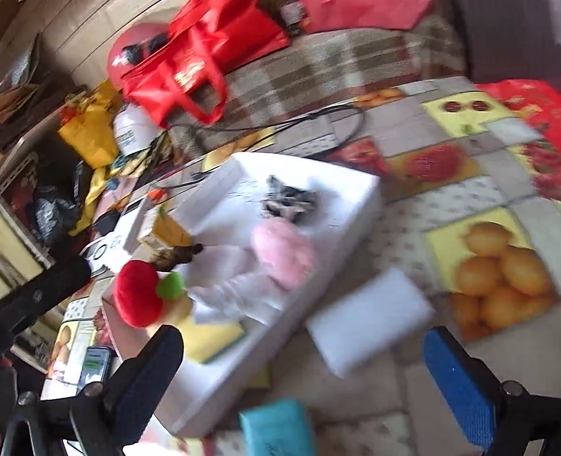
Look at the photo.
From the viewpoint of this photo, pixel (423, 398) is 15.8 cm away.
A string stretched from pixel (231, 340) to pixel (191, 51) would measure 61.4 cm.
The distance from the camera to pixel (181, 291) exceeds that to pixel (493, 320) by 10.1 cm.
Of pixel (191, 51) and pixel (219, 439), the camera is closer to pixel (219, 439).
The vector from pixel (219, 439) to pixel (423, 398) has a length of 17.1 cm.
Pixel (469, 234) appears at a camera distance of 22.9 cm.
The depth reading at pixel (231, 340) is 24.4 cm.
